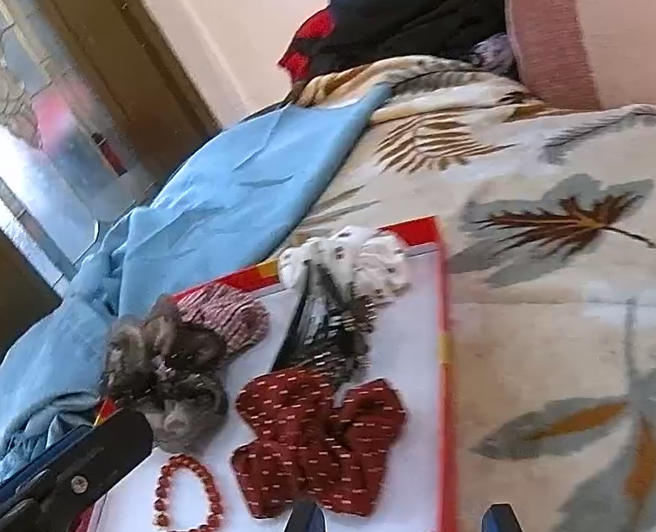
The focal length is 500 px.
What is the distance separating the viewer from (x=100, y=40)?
1.033 m

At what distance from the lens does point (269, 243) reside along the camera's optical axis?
0.489 metres

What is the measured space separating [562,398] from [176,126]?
118.8cm

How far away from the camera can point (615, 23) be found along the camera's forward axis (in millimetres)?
448

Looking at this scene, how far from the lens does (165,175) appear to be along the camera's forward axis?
3.913ft

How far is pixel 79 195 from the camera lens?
1035 millimetres

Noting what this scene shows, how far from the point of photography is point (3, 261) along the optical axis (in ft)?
2.926

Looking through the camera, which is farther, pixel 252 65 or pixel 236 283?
pixel 252 65

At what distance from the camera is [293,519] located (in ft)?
0.330

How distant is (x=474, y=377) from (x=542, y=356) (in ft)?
0.130

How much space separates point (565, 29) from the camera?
493 millimetres

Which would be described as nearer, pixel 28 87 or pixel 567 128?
pixel 567 128

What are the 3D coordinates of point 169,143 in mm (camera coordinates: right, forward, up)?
(-399, 1196, 320)

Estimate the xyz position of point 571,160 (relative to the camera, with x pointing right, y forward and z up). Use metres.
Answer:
(0.207, 0.397, 0.103)

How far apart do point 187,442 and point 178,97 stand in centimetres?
110.7

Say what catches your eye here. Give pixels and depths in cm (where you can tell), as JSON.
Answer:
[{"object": "blue cloth", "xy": [215, 216], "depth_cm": 60.9}, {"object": "red-rimmed white tray", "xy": [440, 394]}, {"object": "dark red dotted scrunchie", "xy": [321, 442], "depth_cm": 22.6}, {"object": "white scrunchie", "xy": [345, 253], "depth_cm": 33.4}, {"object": "red bead bracelet", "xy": [189, 499]}, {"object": "grey scrunchie", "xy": [165, 370], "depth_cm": 31.7}]

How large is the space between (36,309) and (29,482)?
3.253 ft

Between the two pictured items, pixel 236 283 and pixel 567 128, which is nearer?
pixel 236 283
